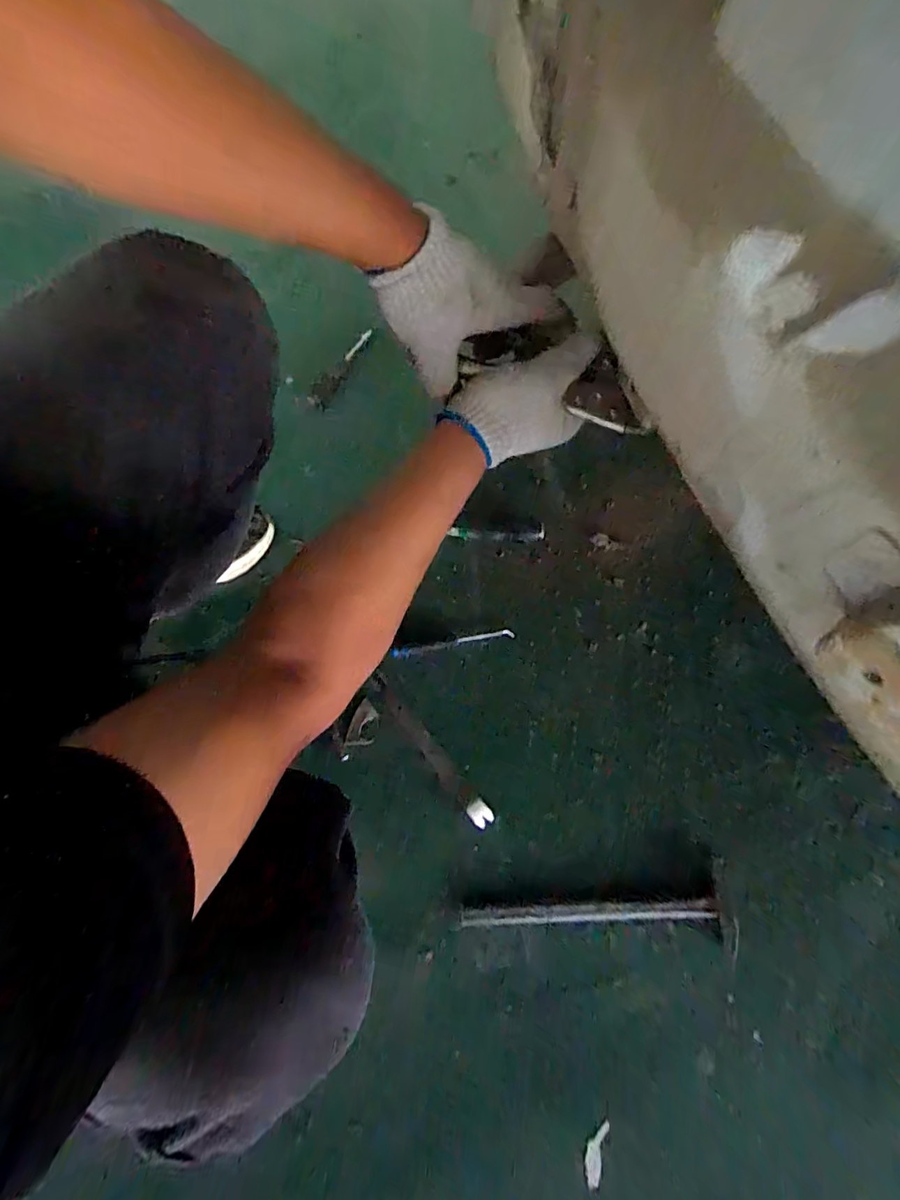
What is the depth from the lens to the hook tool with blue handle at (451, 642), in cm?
67.7
